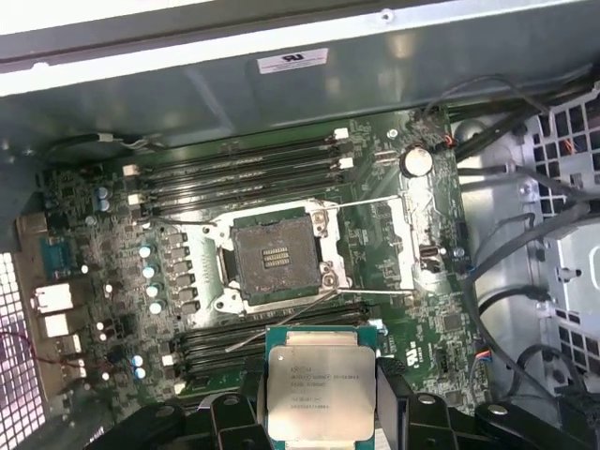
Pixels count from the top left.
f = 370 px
How far off is the dark square socket at [274, 262] from whoever took this picture in meters? Answer in JSON. Answer: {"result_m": 0.272}
So how far away from us is the cpu at [319, 382] in this picture in meters? Answer in JSON. Answer: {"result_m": 0.143}
is pixel [580, 201] further away than 0.09 meters from cam
Answer in JSON. Answer: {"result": true}
What's the camera depth reading for pixel [322, 268] in meters? Answer in JSON. Answer: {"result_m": 0.273}
Estimate the distance between the camera and pixel [550, 435]. (Unit: meters) Answer in JSON. Answer: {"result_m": 0.091}
Find the depth of pixel [82, 34]. (Unit: meters) Answer in JSON. Answer: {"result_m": 0.119}
Judging by depth only, is pixel [531, 406] nearer to the viewer than pixel [15, 337]? Answer in JSON. Answer: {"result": false}
